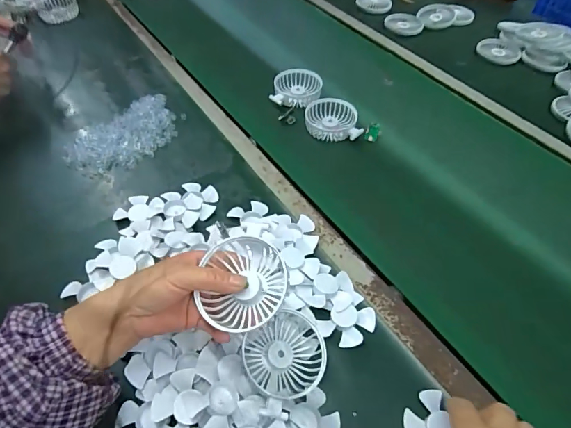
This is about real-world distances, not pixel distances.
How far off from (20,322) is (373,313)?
35.9 centimetres

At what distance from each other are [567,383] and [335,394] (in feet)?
0.833

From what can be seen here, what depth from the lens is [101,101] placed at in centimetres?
76.9

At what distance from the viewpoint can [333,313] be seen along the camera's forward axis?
0.475 meters

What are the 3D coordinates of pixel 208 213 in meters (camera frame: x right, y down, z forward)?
(-0.112, -0.001, 0.578)

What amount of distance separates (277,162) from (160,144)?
201mm

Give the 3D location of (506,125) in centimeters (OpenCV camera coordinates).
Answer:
(40.5, -16.3, 73.4)

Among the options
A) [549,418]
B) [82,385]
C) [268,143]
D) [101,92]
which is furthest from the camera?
[101,92]

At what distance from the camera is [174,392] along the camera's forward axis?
402 mm

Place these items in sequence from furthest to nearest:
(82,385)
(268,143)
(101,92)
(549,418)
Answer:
1. (101,92)
2. (268,143)
3. (549,418)
4. (82,385)

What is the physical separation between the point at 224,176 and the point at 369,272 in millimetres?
267

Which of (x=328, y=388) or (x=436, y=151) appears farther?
(x=436, y=151)

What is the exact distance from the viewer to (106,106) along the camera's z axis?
29.88 inches

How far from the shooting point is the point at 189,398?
1.294ft

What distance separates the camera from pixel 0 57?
2.186 ft

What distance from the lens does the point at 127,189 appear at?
2.001 ft

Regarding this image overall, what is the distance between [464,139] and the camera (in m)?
0.765

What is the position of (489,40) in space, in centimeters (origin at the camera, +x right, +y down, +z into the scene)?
(47.6, -40.4, 93.1)

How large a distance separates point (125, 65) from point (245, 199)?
46.6 centimetres

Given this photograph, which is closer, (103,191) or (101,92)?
(103,191)

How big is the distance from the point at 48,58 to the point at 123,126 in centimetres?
36.5

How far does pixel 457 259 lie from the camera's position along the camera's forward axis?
538 millimetres

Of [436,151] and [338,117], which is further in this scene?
[436,151]
